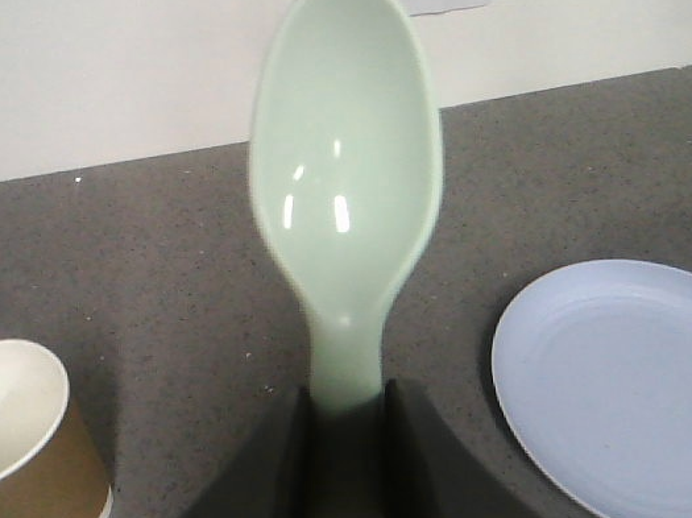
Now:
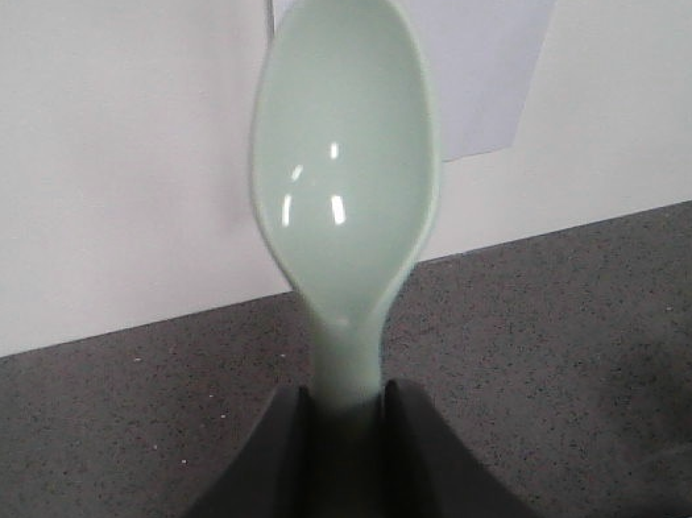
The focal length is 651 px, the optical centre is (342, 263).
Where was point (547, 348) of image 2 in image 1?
[514, 172]
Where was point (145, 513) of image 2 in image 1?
[193, 264]
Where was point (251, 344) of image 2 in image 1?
hidden
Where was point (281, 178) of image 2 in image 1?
moved
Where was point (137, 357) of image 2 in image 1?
[187, 171]
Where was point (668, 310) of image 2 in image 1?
[620, 148]
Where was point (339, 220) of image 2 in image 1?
moved
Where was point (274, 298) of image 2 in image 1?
hidden
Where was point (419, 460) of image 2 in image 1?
on the gripper
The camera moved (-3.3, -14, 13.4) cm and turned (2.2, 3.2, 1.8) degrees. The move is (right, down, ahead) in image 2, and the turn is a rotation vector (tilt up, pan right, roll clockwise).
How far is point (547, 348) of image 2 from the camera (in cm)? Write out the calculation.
In image 1: (514, 172)
Lens distortion: small
Corrected for the turn = (514, 172) rotated by (-2.2, -3.2, -1.8) degrees = (472, 194)
Shift in y = 194 - 348 = -154 px
Pixels from centre = 194 - 263 = -69 px
Depth = (focal length * move down - pixels from centre * move ahead) / shift = (651 * (-14) - (-69) * 13.4) / (-154) = (-9114 - (-924.6)) / (-154) = -8189.4 / (-154) = 53.2 cm
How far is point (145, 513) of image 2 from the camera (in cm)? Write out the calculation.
In image 1: (193, 264)
Lens distortion: small
Corrected for the turn = (193, 264) rotated by (-2.2, -3.2, -1.8) degrees = (155, 295)
Shift in y = 295 - 513 = -218 px
Pixels from centre = 295 - 263 = 32 px
Depth = (focal length * move down - pixels from centre * move ahead) / shift = (651 * (-14) - 32 * 13.4) / (-218) = (-9114 - 428.8) / (-218) = -9542.8 / (-218) = 43.8 cm
